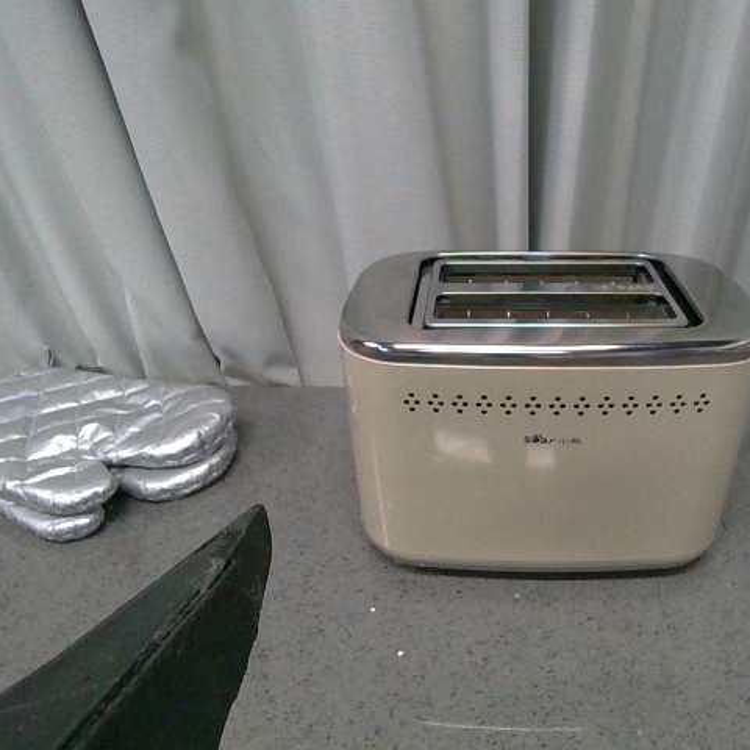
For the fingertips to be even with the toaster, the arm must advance 21.2 cm.
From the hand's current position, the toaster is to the right.
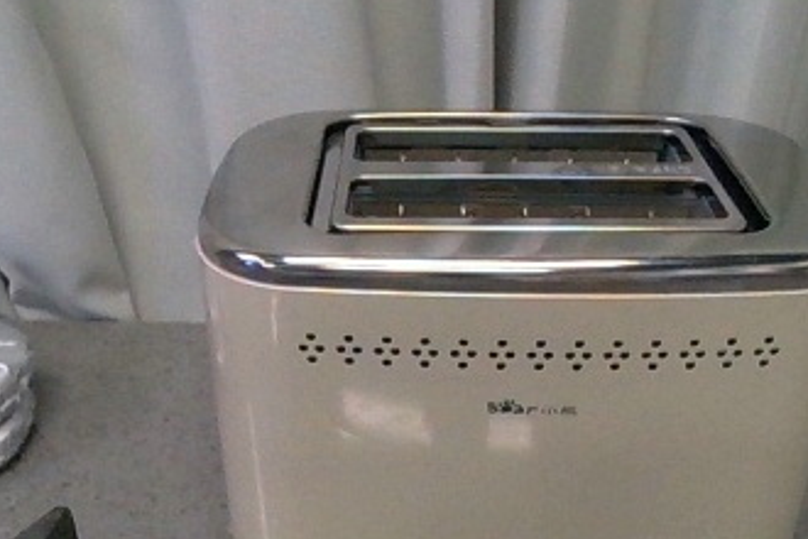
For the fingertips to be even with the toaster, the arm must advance 21.2 cm.
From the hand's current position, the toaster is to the right.
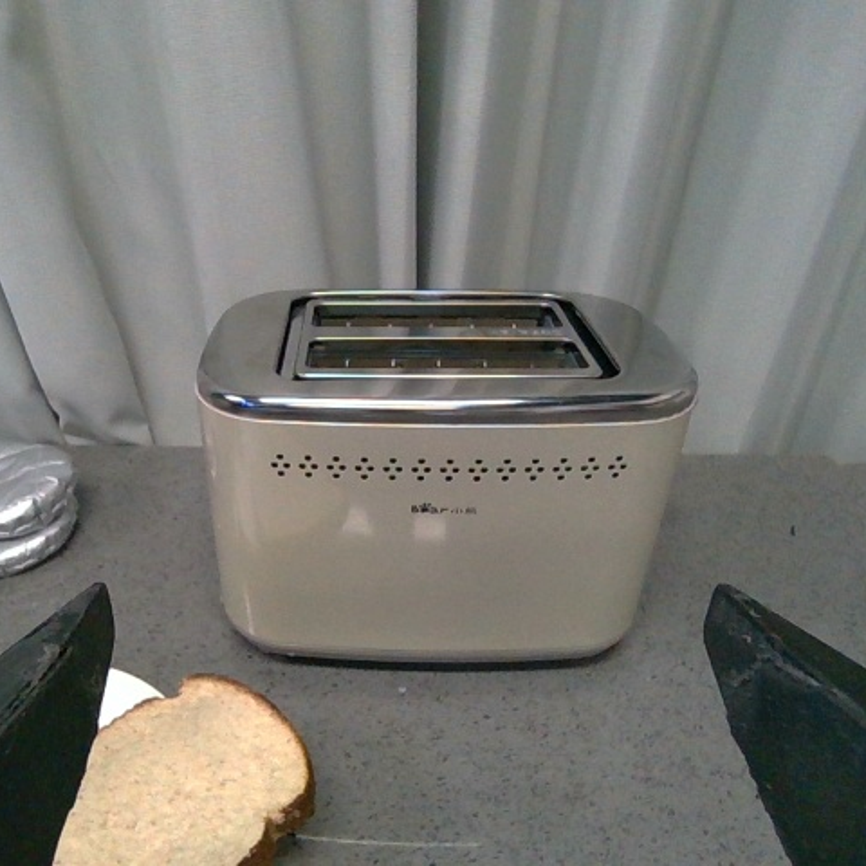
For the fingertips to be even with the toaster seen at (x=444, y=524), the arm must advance 21.1 cm.
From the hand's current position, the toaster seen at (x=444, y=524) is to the right.
